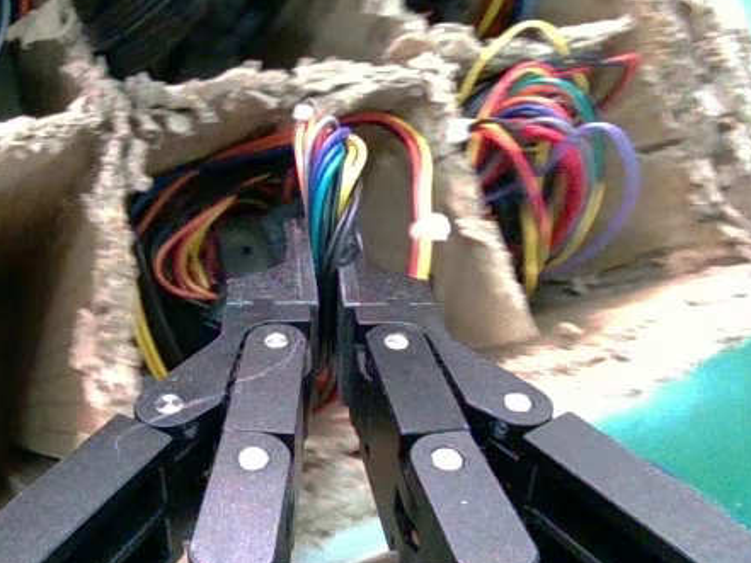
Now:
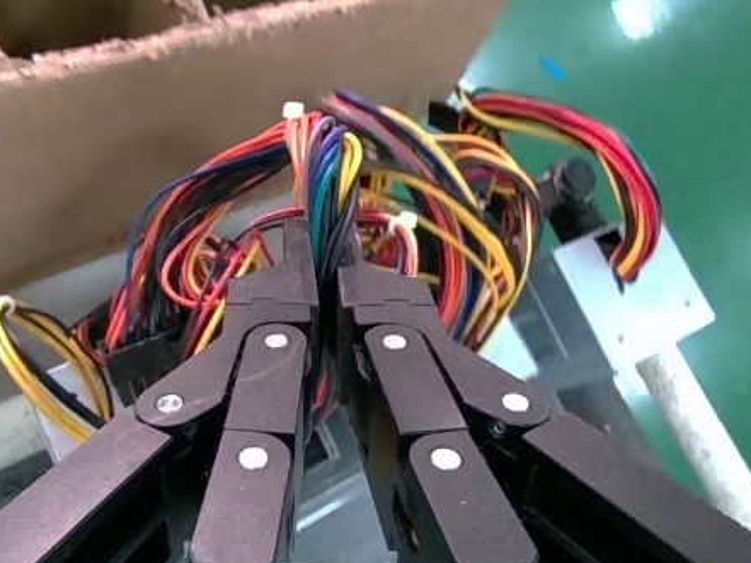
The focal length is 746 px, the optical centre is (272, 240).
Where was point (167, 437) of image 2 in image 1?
on the gripper
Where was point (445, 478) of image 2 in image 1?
on the gripper
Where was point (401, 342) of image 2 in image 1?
on the gripper
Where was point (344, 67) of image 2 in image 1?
hidden
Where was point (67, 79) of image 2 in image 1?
out of view
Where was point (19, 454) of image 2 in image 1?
out of view
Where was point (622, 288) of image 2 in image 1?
out of view
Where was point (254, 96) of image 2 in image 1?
hidden
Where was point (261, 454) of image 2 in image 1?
on the gripper
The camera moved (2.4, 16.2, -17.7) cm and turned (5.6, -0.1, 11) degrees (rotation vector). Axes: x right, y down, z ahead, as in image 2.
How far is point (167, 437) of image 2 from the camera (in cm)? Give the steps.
Match in image 1: it moves with the camera, so can't triangulate
Estimated depth: about 9.6 cm
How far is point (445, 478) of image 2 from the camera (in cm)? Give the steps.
Match in image 1: it moves with the camera, so can't triangulate
Estimated depth: about 8.7 cm
